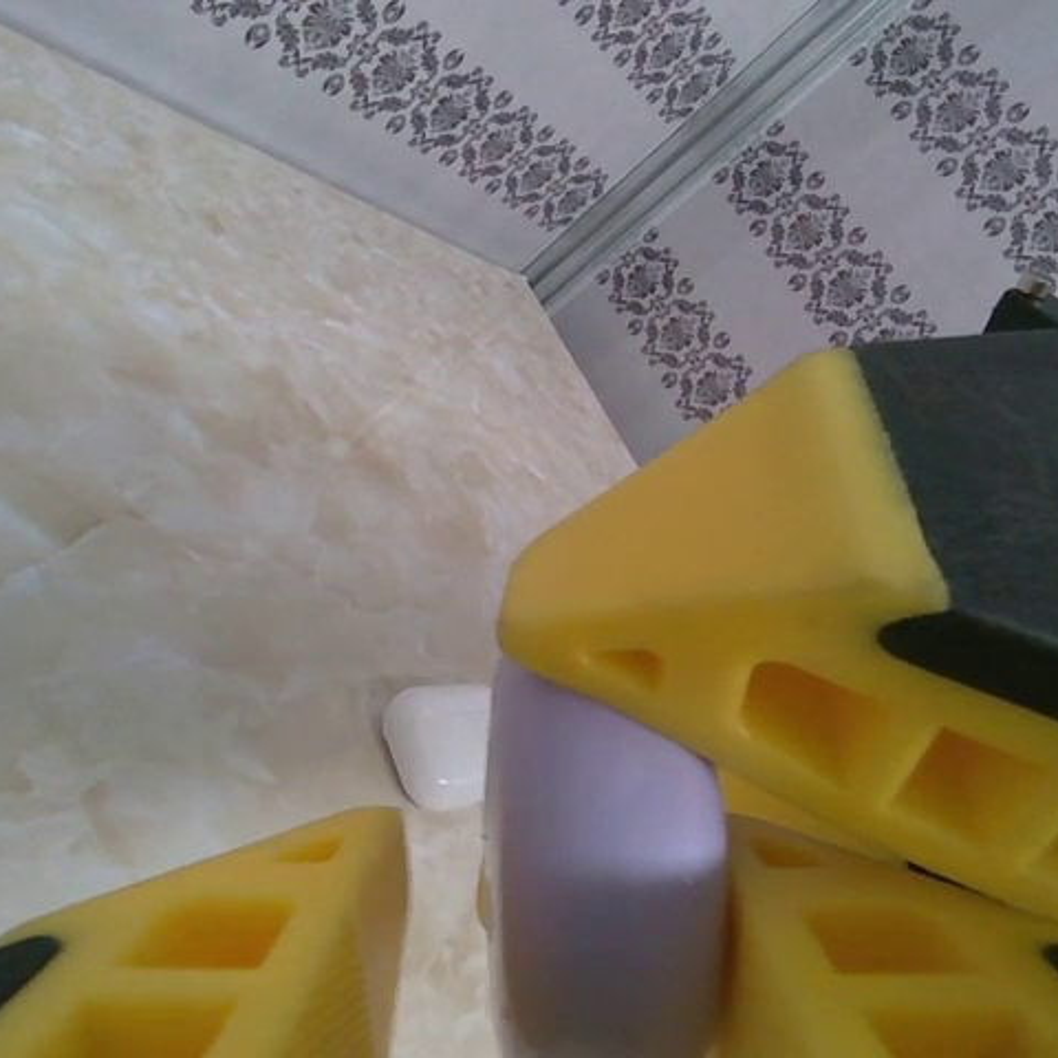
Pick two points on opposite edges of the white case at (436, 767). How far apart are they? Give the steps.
True size ≈ 4.3 cm
Endpoints: (436, 686), (436, 812)
Size in the image = 812 - 686 = 126 px
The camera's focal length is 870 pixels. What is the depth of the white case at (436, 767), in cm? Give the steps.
Distance from the camera = focal length * true size / size in the image = 870 * 4.3 / 126 = 29.7 cm
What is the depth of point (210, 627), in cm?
27.4
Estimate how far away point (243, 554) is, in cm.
30.4
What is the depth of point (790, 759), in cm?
6.9
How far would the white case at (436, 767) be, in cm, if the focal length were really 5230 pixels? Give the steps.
Distance from the camera = focal length * true size / size in the image = 5230 * 4.3 / 126 = 178.5 cm
